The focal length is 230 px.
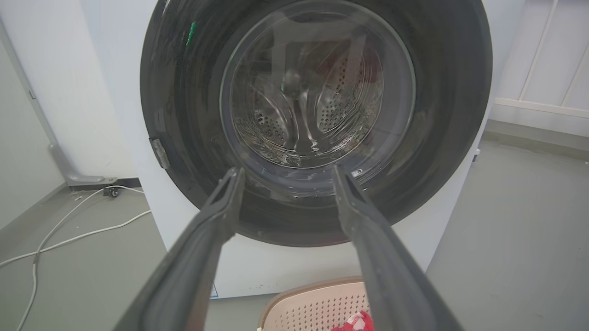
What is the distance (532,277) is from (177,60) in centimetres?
99.2

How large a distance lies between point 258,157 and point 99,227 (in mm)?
843

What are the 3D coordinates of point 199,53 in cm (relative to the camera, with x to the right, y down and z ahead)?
(-11.9, -13.6, 28.8)

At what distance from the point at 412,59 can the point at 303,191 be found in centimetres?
27.8

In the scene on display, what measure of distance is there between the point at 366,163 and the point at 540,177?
1.207 metres

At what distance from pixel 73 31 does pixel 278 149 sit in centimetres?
90.7

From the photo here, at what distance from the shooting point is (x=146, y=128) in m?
0.315

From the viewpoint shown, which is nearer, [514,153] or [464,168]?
[464,168]

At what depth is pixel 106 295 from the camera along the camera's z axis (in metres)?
0.599

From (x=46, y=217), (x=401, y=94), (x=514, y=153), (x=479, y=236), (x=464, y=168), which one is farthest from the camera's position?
(x=514, y=153)

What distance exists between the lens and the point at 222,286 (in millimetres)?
524

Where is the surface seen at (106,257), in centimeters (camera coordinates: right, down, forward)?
(-61.0, 32.6, 71.9)

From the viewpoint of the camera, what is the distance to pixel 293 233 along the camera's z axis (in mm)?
418

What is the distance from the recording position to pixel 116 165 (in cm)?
100.3

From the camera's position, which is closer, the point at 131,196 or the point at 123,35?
the point at 123,35

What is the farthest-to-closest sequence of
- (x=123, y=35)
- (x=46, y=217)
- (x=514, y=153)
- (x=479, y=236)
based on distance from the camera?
(x=514, y=153)
(x=46, y=217)
(x=479, y=236)
(x=123, y=35)

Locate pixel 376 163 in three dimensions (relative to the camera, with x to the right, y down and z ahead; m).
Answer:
(0.156, 0.010, 0.416)

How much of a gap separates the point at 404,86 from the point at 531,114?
5.123 feet

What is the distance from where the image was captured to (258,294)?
1.812 ft

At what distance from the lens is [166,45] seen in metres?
0.271

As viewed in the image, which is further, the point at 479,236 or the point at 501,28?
the point at 479,236

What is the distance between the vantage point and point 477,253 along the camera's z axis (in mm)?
675

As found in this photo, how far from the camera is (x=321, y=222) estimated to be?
16.41 inches
